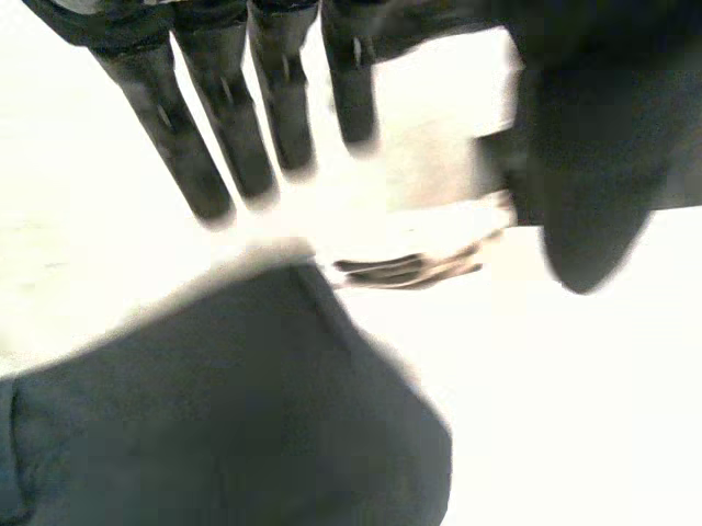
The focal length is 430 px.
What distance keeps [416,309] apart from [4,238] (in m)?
0.531

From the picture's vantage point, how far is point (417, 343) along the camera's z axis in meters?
0.437

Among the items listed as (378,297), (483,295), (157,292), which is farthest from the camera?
(157,292)

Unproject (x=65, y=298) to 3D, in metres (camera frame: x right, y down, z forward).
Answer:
(-0.400, 0.045, 0.596)

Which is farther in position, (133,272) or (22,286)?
(133,272)

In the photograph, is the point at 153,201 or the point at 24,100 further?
the point at 153,201

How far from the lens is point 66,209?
60.2cm

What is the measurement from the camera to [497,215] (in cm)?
63.3

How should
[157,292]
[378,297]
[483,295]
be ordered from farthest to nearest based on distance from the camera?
[157,292], [378,297], [483,295]

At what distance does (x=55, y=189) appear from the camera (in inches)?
23.35

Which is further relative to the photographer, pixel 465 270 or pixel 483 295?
pixel 465 270

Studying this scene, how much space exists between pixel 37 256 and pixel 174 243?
196 mm

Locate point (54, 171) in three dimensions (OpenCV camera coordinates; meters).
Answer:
(-0.414, -0.133, 0.593)

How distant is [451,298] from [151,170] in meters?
0.522

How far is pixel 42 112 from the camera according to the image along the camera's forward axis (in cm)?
58.7

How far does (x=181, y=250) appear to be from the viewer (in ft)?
2.406

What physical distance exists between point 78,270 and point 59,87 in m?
0.261

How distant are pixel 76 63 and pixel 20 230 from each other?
10.23 inches

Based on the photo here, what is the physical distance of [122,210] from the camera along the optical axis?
661 millimetres

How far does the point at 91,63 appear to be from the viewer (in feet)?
2.093

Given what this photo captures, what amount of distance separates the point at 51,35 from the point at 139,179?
220 mm

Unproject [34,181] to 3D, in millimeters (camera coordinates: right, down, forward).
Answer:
(-428, -115, 575)

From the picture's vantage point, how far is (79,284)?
61.1 cm
